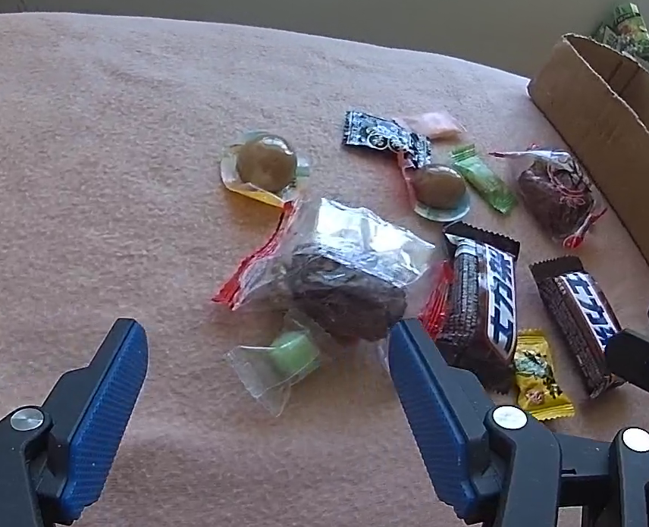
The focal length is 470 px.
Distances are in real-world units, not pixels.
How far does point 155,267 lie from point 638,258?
30.4cm

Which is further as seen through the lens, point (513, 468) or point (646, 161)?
point (646, 161)

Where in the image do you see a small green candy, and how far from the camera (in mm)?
[290,357], 150 mm

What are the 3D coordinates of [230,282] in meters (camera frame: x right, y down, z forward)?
(-0.034, 0.007, 0.167)

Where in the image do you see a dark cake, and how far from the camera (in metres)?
(339, 271), 0.157 metres

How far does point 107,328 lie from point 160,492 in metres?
0.058

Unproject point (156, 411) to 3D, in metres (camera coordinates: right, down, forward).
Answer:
(-0.052, 0.048, 0.136)

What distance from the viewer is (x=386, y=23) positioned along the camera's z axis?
70.3cm

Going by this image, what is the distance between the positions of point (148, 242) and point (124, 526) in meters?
0.104

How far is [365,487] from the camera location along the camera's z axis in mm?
143

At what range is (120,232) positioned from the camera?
167mm

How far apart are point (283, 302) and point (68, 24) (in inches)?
8.64

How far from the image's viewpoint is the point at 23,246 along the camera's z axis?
14.8cm

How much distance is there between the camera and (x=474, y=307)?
18.1cm

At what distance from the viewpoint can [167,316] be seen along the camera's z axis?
0.511 ft

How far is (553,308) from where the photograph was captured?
21.3 cm

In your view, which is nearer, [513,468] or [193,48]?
[513,468]

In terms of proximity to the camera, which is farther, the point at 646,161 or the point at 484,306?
the point at 646,161

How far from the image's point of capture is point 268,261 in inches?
6.77
